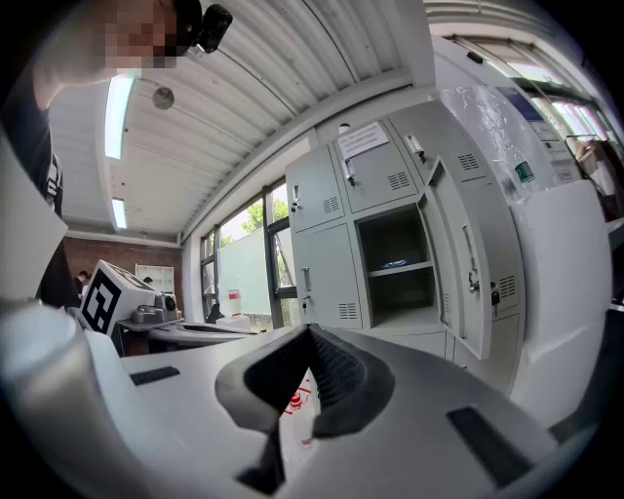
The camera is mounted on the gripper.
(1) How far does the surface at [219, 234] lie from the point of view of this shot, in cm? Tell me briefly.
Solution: The depth of the surface at [219, 234] is 280.9 centimetres.
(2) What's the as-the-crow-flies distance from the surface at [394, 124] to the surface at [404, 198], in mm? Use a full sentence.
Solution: The segment joining the surface at [394, 124] and the surface at [404, 198] has a length of 376 millimetres.
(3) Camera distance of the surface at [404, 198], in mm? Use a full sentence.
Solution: The distance between the lens and the surface at [404, 198] is 466 millimetres.
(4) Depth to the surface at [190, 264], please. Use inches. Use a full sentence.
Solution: Seen from the camera, the surface at [190, 264] lies at a depth of 114.6 inches.
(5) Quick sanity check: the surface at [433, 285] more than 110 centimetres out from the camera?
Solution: nope
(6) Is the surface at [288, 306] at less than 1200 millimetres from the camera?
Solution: nope
